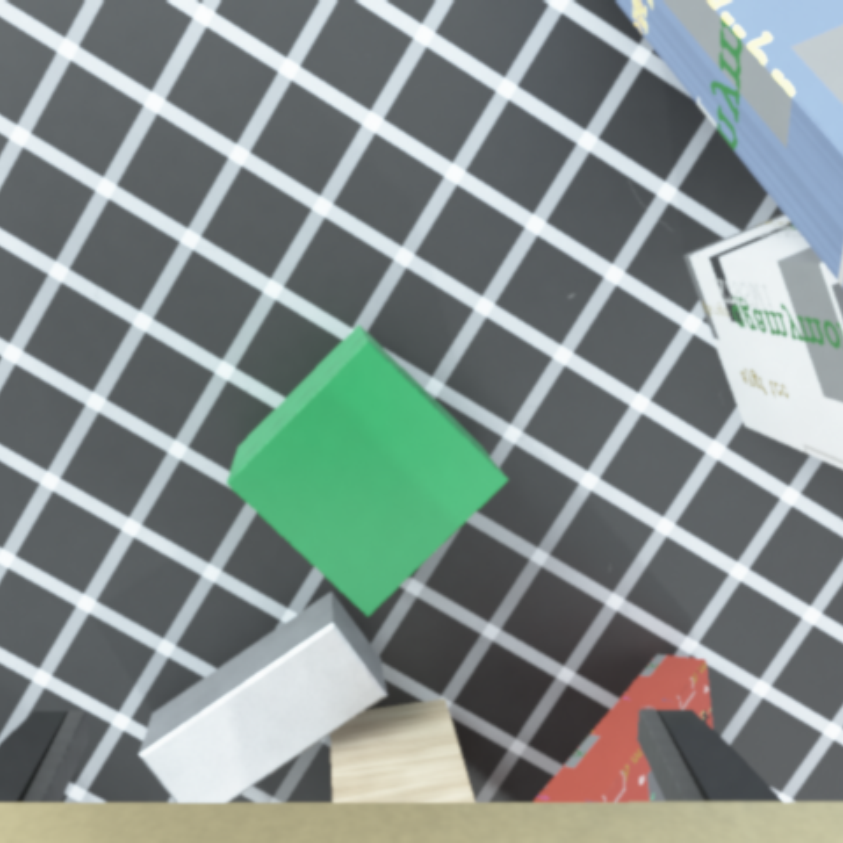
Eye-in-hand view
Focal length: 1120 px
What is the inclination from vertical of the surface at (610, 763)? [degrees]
0
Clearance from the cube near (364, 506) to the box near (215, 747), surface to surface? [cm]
1.1
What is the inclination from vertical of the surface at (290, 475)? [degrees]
90
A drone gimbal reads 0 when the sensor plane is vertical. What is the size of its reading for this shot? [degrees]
79
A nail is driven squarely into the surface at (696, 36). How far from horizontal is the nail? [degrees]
0
